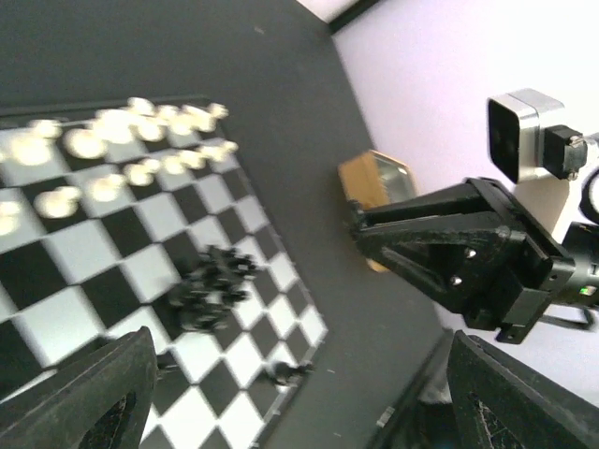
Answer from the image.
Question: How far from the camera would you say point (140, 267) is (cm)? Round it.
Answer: 24 centimeters

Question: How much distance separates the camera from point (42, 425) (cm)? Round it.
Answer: 6 centimeters

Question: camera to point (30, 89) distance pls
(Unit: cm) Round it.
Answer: 24 centimeters

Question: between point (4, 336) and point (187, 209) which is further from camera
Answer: Point (187, 209)

